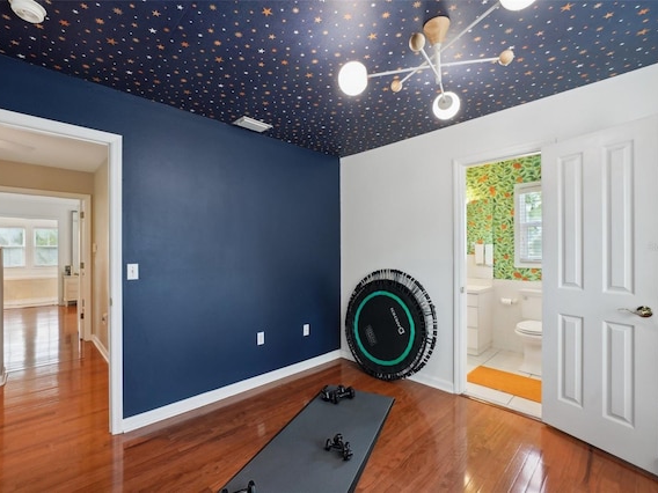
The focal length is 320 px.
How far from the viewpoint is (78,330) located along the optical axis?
194 inches

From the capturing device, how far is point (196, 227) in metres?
2.66

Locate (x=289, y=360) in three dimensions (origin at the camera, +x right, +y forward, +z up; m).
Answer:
(-0.43, 3.34, -1.21)

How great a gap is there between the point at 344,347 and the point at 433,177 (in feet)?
7.29

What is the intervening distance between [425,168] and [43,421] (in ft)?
12.7

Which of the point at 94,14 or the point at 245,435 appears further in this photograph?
the point at 245,435

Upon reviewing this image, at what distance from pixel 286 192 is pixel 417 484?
104 inches

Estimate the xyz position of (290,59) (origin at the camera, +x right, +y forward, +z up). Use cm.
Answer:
(-23, 189, 112)

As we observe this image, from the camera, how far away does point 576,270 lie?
227 cm

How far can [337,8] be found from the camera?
1.50 m

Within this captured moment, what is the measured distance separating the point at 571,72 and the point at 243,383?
350 cm

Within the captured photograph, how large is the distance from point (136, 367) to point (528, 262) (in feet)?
14.0

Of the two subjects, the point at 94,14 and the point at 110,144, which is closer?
the point at 94,14

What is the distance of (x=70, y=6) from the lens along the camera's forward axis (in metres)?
1.42

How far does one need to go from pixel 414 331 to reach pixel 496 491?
1395 millimetres

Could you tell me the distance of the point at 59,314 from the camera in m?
6.28

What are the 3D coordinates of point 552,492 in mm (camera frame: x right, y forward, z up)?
(1197, 1751, -1326)

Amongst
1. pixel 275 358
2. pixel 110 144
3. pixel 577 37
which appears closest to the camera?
pixel 577 37

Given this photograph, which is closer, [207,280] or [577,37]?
[577,37]

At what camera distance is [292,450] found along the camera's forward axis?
4.67 feet

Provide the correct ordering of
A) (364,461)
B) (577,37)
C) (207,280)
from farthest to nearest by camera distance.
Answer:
1. (207,280)
2. (577,37)
3. (364,461)

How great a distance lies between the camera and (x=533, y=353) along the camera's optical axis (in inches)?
139

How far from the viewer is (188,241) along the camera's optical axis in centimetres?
261
